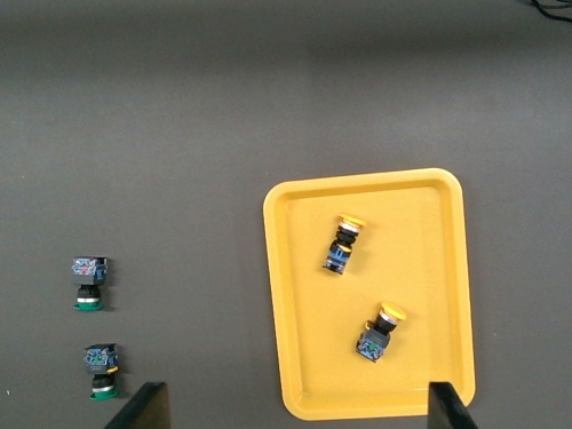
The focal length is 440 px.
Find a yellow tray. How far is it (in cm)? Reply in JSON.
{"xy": [408, 262], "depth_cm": 61.6}
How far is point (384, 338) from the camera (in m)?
0.595
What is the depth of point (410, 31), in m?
0.593
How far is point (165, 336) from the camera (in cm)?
66.2
